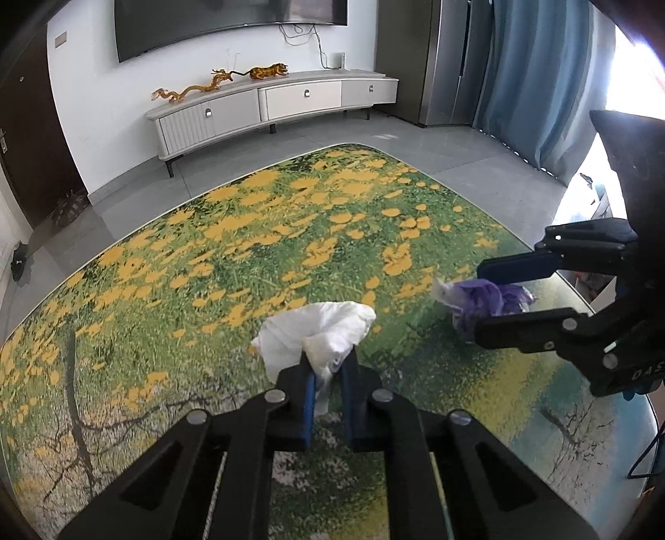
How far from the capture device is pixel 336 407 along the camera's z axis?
0.114 meters

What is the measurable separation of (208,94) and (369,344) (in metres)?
1.495

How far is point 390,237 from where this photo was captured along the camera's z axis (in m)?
0.186

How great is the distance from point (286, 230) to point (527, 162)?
2499 mm

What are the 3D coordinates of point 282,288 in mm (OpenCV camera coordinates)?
(-29, 5, 158)

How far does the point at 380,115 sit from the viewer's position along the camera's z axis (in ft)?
5.959

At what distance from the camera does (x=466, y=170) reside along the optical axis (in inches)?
49.88

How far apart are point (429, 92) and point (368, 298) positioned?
6.796 ft

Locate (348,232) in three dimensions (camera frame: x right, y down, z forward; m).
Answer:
(0.014, -0.036, 0.189)

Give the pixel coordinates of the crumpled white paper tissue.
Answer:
[320, 328]

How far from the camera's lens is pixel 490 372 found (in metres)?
0.120

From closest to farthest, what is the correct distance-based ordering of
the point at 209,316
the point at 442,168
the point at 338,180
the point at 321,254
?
the point at 209,316
the point at 321,254
the point at 338,180
the point at 442,168

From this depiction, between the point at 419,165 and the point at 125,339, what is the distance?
144.2cm

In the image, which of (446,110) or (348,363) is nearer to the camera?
(348,363)

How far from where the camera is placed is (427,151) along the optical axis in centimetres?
137.3

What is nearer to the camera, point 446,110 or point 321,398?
point 321,398

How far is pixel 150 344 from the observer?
0.130 meters

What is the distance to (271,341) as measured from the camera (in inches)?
4.87
